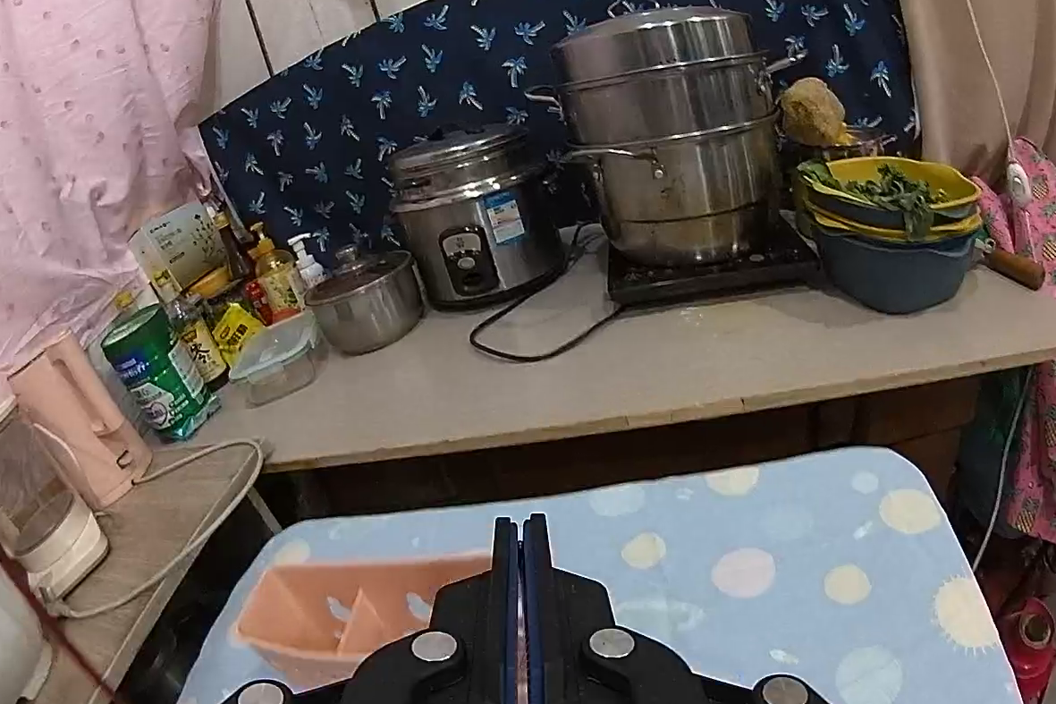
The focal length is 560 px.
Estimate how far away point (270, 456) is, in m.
0.669
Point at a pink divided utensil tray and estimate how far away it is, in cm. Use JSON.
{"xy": [314, 619], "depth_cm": 32.9}
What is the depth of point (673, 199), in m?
0.618
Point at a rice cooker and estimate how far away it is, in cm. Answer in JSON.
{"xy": [472, 207], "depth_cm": 76.1}
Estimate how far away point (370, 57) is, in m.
0.888
